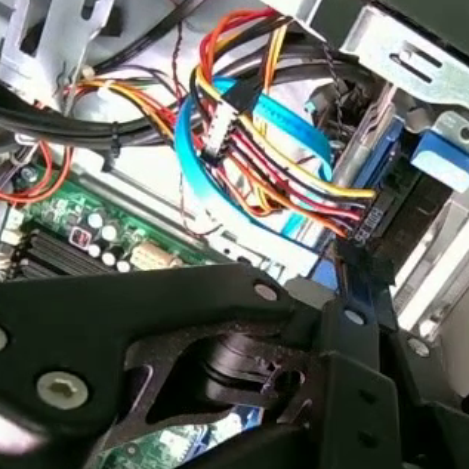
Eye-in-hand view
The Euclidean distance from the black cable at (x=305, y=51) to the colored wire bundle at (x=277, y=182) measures 93mm.
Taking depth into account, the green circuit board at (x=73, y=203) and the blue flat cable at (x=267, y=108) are 168mm apart.
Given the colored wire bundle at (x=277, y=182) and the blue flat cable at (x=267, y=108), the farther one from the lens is the blue flat cable.
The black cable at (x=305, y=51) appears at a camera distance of 227mm.
